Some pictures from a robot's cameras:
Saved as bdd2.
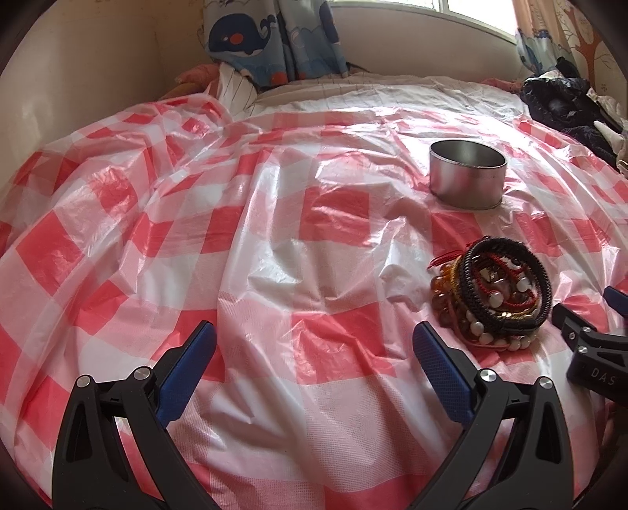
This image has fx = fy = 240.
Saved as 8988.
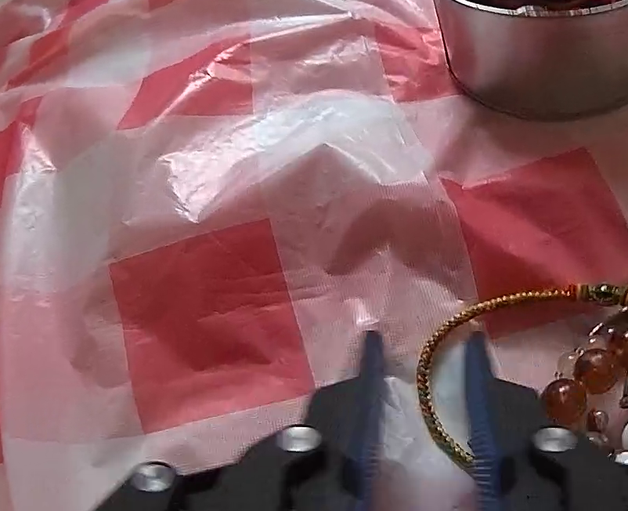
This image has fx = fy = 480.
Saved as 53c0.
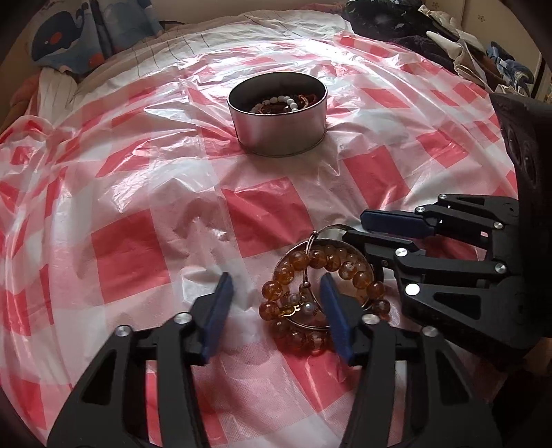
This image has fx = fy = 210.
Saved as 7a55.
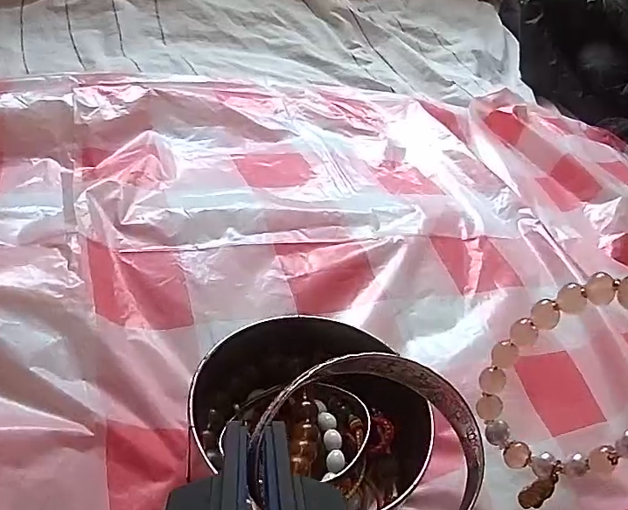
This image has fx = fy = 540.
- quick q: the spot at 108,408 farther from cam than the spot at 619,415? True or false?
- false
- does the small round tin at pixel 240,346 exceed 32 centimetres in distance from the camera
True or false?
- false
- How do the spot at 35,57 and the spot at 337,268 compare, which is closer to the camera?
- the spot at 337,268
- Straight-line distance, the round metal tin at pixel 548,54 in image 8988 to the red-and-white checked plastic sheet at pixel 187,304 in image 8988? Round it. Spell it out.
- fourteen centimetres
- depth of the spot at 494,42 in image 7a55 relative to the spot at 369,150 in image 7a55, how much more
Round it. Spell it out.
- forty-one centimetres
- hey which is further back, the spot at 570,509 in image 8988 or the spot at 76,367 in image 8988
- the spot at 76,367 in image 8988
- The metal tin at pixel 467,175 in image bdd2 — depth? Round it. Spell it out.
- twenty centimetres
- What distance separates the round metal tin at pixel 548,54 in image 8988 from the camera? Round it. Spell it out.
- fourteen centimetres
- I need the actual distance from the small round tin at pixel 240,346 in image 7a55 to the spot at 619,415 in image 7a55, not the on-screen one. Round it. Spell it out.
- twenty-four centimetres
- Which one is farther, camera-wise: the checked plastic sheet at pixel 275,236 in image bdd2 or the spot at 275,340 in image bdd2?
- the checked plastic sheet at pixel 275,236 in image bdd2
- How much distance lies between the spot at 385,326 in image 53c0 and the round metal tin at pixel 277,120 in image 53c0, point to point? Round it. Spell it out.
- sixteen centimetres
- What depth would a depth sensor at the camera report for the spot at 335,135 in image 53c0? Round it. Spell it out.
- twenty centimetres
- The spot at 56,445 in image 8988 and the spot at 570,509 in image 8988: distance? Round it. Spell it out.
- fourteen centimetres
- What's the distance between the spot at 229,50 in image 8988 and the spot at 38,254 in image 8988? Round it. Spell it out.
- twelve centimetres
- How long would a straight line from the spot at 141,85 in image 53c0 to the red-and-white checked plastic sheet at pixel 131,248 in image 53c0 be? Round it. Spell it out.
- thirty-six centimetres
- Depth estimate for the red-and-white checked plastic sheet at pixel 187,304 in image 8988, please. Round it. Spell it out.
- fifteen centimetres
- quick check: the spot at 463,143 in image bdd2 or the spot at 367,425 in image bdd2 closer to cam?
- the spot at 367,425 in image bdd2
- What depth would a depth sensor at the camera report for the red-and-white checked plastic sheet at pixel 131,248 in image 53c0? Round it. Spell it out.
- twelve centimetres
